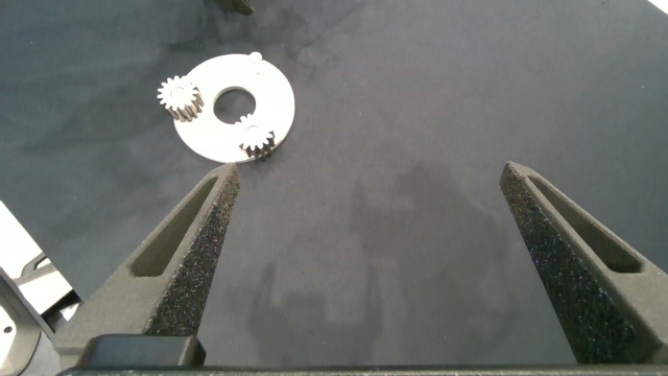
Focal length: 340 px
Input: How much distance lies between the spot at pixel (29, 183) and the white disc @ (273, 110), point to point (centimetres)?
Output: 27.1 cm.
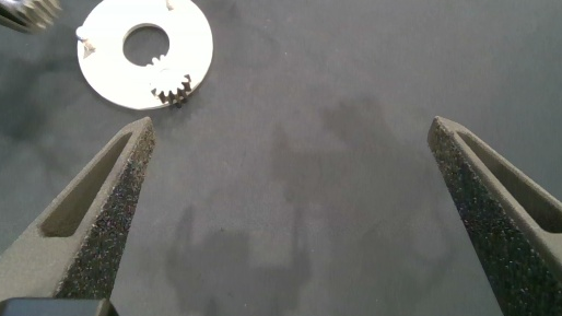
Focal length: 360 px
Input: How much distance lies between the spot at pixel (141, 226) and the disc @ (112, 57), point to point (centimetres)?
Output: 17.5 cm.
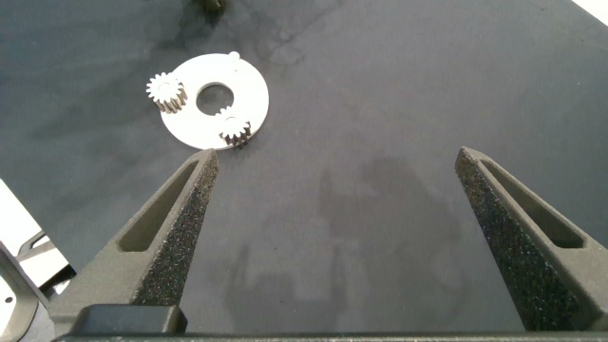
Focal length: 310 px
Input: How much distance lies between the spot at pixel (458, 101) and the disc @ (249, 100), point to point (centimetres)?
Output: 29.1 cm.
